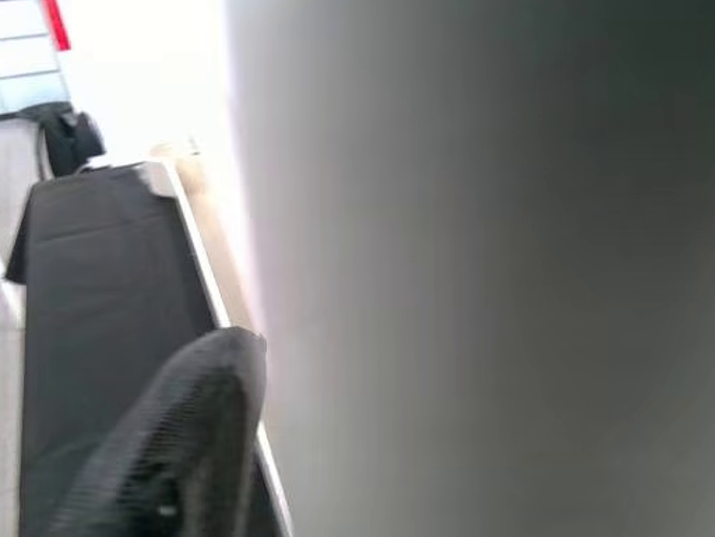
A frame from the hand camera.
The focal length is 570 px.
Tell me the distance from the viewpoint to point [397, 193].
Point [397, 193] sits about 0.107 metres away.
At what distance from the camera does point [686, 221] appear?
Somewhere near 0.093 metres.
What's the depth of point [197, 452] in this frame?
I'd say 0.070 metres.
What is the direct line distance between point [405, 227] and point [686, 221]?
Around 0.046 metres, point to point.
what is distance of point [83, 395] to the camera
It's roughly 0.345 metres from the lens.
